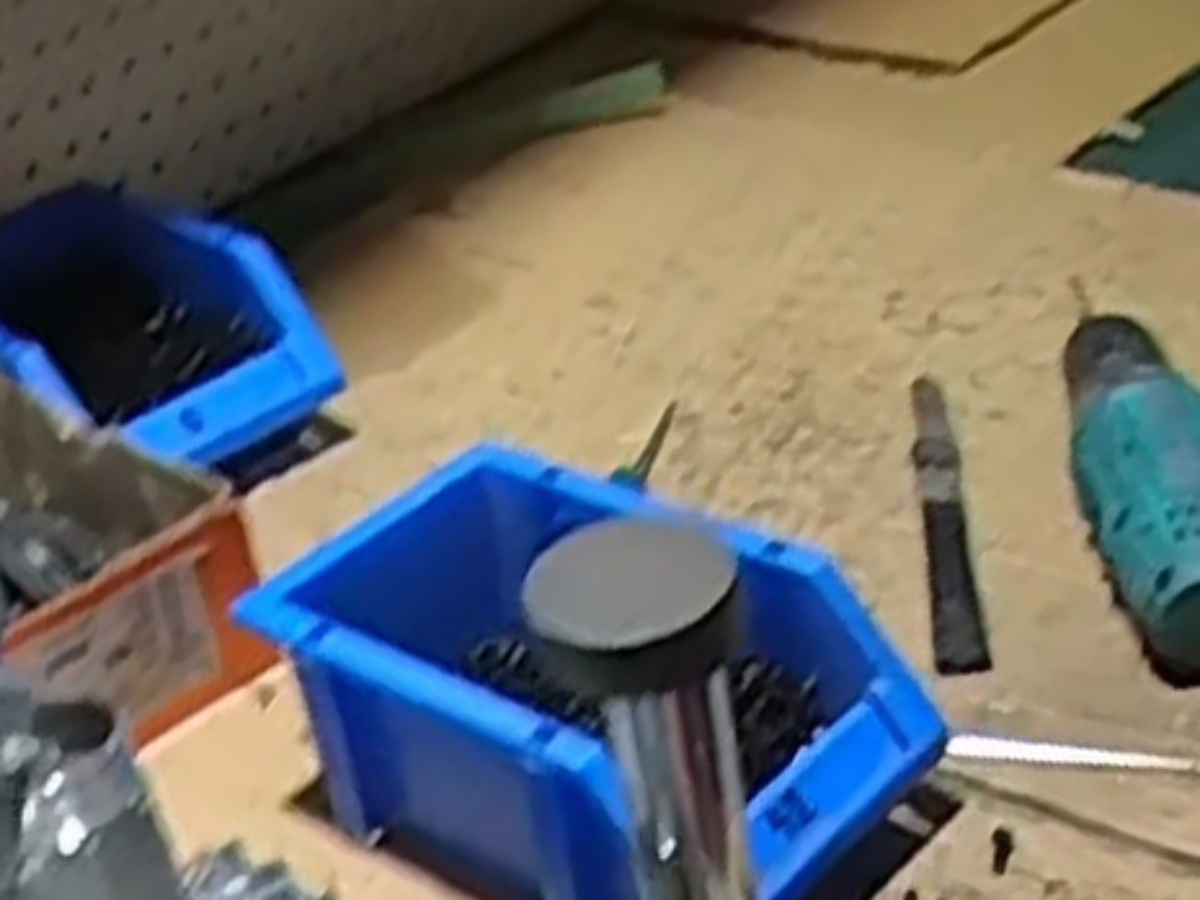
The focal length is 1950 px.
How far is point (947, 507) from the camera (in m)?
0.662
